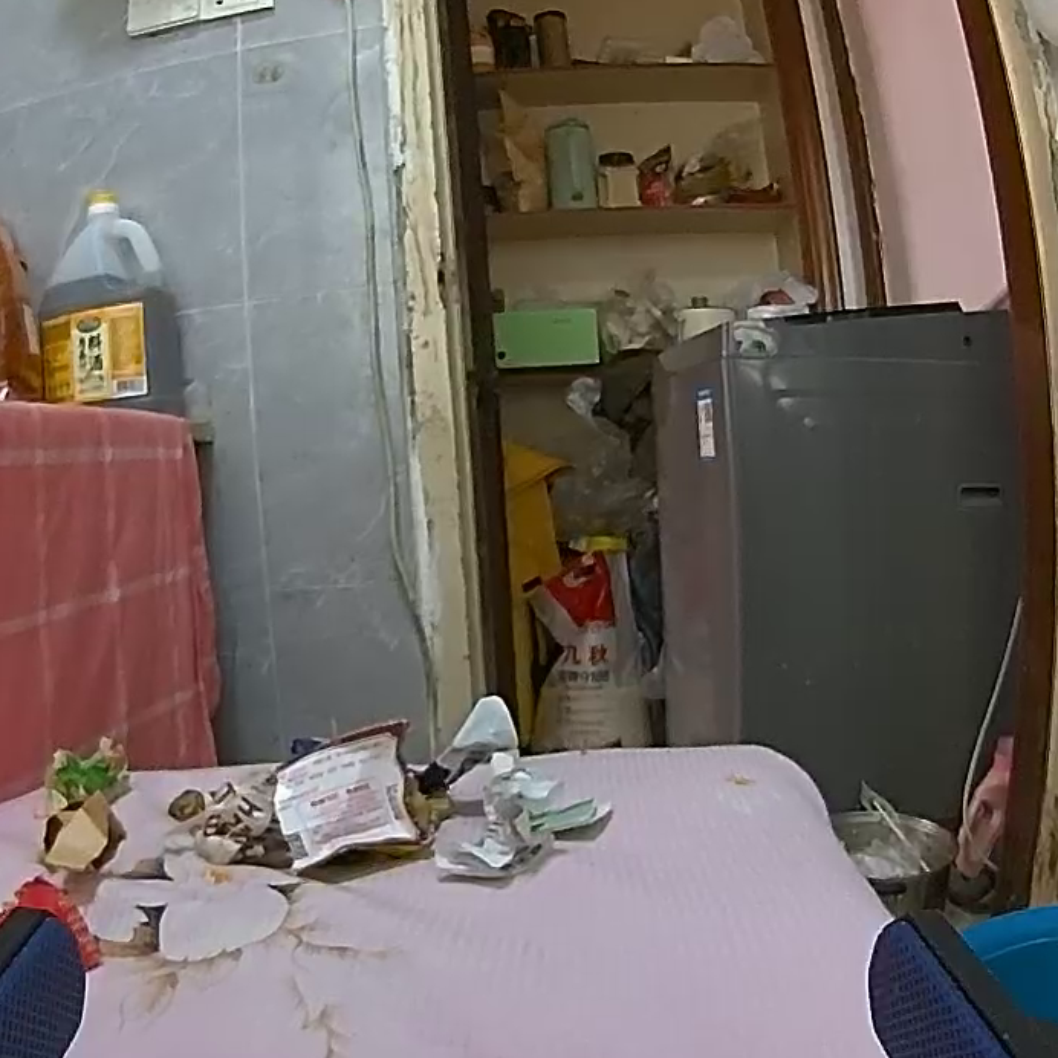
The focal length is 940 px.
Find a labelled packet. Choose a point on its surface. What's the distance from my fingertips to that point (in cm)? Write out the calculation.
Where the fingertips would meet: at (471, 901), depth ≈ 12.9 cm
Labelled packet: at (344, 814), depth ≈ 37.2 cm
Forward = object depth − fingertip depth = 37.2 − 12.9 = 24.3 cm
Right of the fingertips ≈ -4.9 cm
Down from the fingertips ≈ 3.3 cm
Straight-line distance = √(forward² + right² + down²) = √(24.3² + (-4.9)² + 3.3²) = 25.0 cm
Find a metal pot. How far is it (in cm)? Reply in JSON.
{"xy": [895, 846], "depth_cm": 118.4}
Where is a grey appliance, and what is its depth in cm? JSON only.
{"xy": [834, 525], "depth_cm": 124.5}
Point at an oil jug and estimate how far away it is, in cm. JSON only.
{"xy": [106, 318], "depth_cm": 82.4}
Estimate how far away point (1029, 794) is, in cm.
100.0
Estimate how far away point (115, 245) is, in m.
0.837
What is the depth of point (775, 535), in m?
1.252
